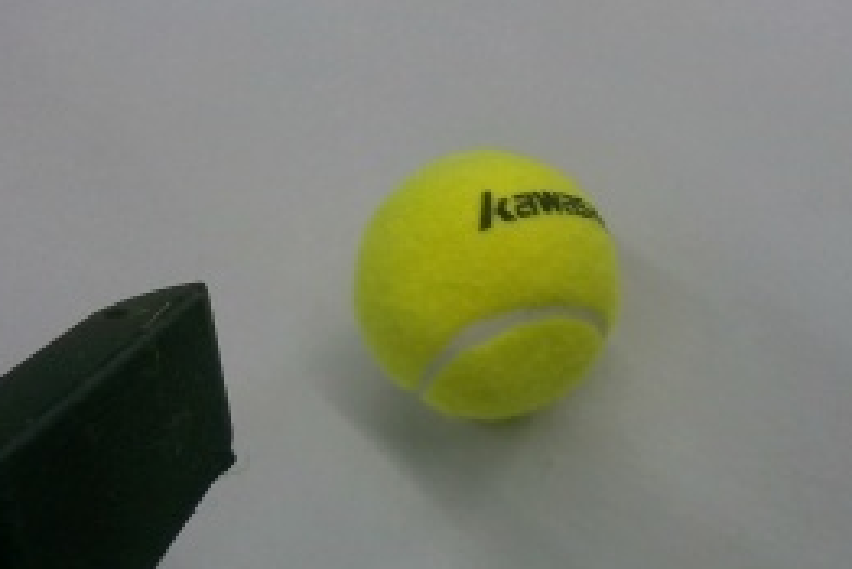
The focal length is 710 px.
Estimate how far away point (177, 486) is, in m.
0.078
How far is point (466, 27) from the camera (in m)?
0.292
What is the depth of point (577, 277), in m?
0.157
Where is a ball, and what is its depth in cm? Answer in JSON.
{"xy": [486, 264], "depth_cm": 15.0}
